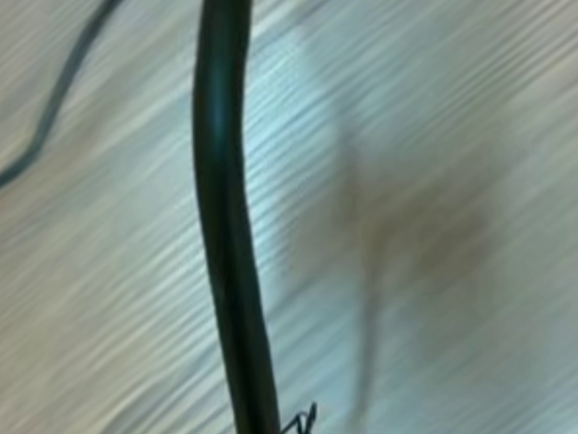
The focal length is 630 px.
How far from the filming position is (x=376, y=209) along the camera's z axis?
0.848 ft

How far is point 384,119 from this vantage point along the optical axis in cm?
25.5

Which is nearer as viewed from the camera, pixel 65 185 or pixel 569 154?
pixel 569 154

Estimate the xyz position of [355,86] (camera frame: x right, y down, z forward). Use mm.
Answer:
(26, -52, 255)

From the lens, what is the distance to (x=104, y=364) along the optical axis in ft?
0.906

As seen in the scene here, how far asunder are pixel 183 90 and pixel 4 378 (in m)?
0.152

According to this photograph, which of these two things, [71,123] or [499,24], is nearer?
[499,24]

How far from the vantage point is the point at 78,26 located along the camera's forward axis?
0.265 m

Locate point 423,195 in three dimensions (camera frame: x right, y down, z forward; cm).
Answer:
(5.4, -0.8, 25.6)

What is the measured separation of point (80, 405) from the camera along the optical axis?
0.279m

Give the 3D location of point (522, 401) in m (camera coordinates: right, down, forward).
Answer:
(0.098, 0.077, 0.259)

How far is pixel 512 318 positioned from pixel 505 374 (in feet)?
0.079

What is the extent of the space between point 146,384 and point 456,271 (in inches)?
5.58

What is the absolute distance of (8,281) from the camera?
0.910 feet

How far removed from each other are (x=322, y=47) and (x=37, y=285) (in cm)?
15.9

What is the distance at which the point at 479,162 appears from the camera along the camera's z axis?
9.95 inches

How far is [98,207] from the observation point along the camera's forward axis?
270mm

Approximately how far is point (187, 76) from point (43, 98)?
2.47 inches

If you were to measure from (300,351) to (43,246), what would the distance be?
120mm

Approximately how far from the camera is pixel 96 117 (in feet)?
0.877
